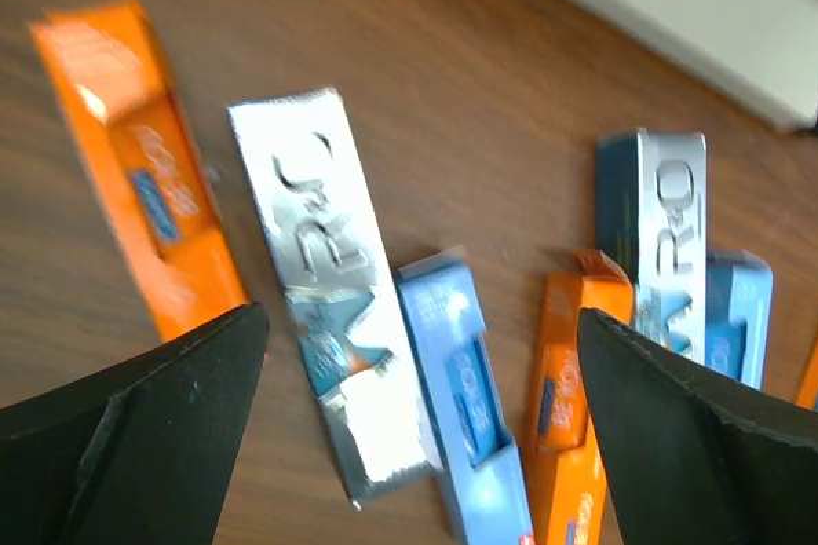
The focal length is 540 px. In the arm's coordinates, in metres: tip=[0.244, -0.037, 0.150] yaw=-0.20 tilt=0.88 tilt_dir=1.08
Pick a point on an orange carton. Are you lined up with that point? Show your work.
Orange carton: pixel (105, 65)
Where the gripper would land if it went straight down: (356, 282)
Gap right in the picture ≈ -0.098 m
Gap up in the picture ≈ 0.088 m
Picture right, in the arm's axes = (cos(yaw), sin(yaw)) = (cos(-0.20), sin(-0.20)) = (0.980, -0.199)
Picture up, in the arm's axes = (-sin(yaw), cos(yaw)) = (0.199, 0.980)
Move = gap right × picture right + gap up × picture up = -0.098 × (0.980, -0.199) + 0.088 × (0.199, 0.980) = (-0.079, 0.106) m
New position = tip + move = (0.244, -0.037) + (-0.079, 0.106) = (0.165, 0.069) m
Distance to move = √((-0.079)² + 0.106²) = 0.132 m
Lined up (within 0.02 m)? 0.132 ≥ 0.02, so no
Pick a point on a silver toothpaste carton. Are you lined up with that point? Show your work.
Silver toothpaste carton: pixel (295, 138)
Where the gripper would land if it went straight down: (356, 282)
Gap right in the picture ≈ -0.026 m
Gap up in the picture ≈ 0.063 m
Picture right, in the arm's axes = (cos(yaw), sin(yaw)) = (cos(-0.20), sin(-0.20)) = (0.980, -0.199)
Picture up, in the arm's axes = (-sin(yaw), cos(yaw)) = (0.199, 0.980)
Move = gap right × picture right + gap up × picture up = -0.026 × (0.980, -0.199) + 0.063 × (0.199, 0.980) = (-0.013, 0.067) m
New position = tip + move = (0.244, -0.037) + (-0.013, 0.067) = (0.231, 0.030) m
Distance to move = √((-0.013)² + 0.067²) = 0.068 m
Lined up (within 0.02 m)? 0.068 ≥ 0.02, so no
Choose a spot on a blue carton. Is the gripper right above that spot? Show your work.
Blue carton: pixel (478, 475)
Where the gripper would land if it went straight down: (356, 282)
Gap right in the picture ≈ 0.066 m
Gap up in the picture ≈ -0.102 m
Picture right, in the arm's axes = (cos(yaw), sin(yaw)) = (cos(-0.20), sin(-0.20)) = (0.980, -0.199)
Picture up, in the arm's axes = (-sin(yaw), cos(yaw)) = (0.199, 0.980)
Move = gap right × picture right + gap up × picture up = 0.066 × (0.980, -0.199) + (-0.102) × (0.199, 0.980) = (0.044, -0.113) m
New position = tip + move = (0.244, -0.037) + (0.044, -0.113) = (0.288, -0.150) m
Distance to move = √(0.044² + (-0.113)²) = 0.121 m
Lined up (within 0.02 m)? 0.121 ≥ 0.02, so no
